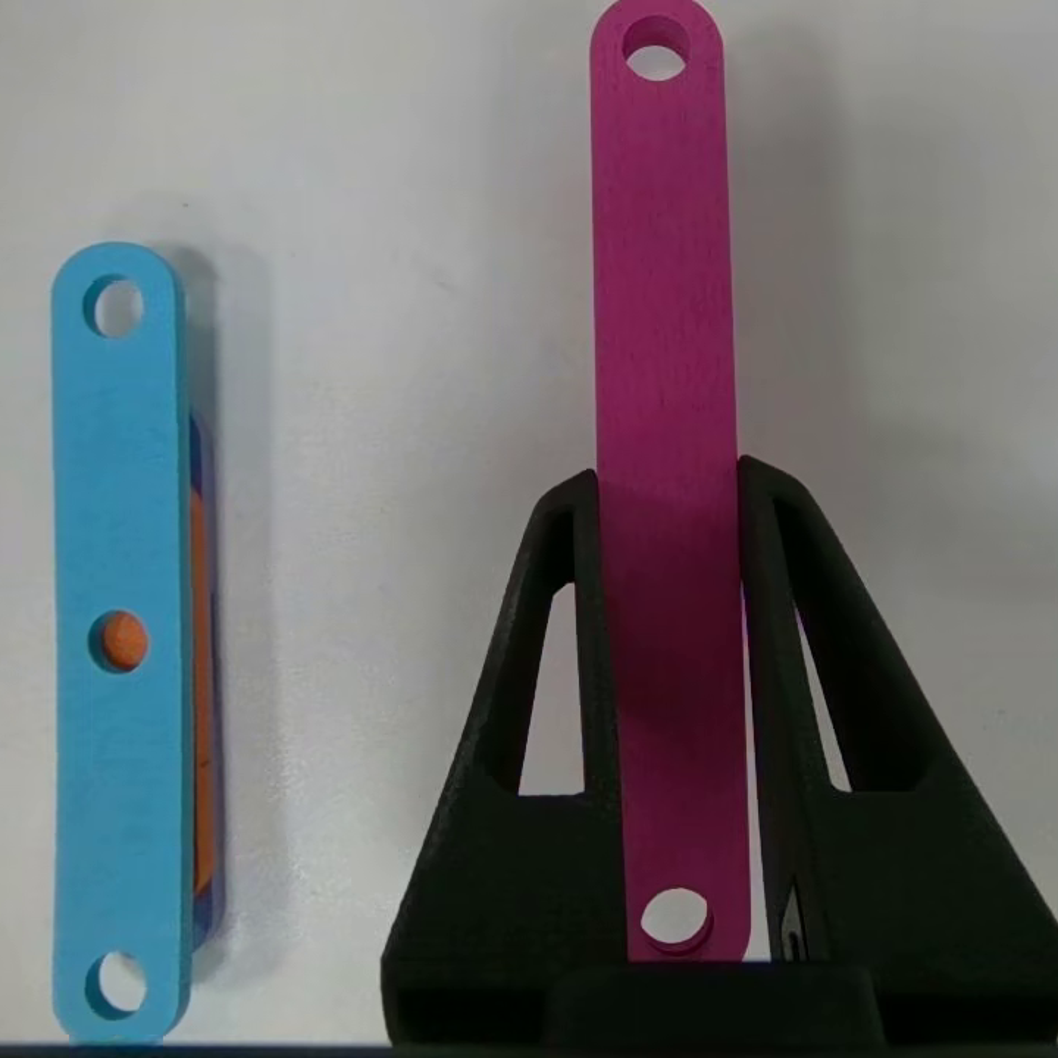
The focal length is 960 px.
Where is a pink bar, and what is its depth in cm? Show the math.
Pixel: (661, 166)
Opposite edges: (599, 482), (735, 478)
Apparent span = sqrt((735 - 599)**2 + (482 - 478)**2) = 136 px
Physical span ~ 1.7 cm
Distance = focal length * physical span / apparent span = 960 * 1.7 / 136 = 12.0 cm
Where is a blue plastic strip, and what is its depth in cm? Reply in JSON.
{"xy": [119, 376], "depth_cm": 14.2}
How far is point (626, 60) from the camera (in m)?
0.125
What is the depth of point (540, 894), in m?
0.076
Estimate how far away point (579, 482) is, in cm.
12.4
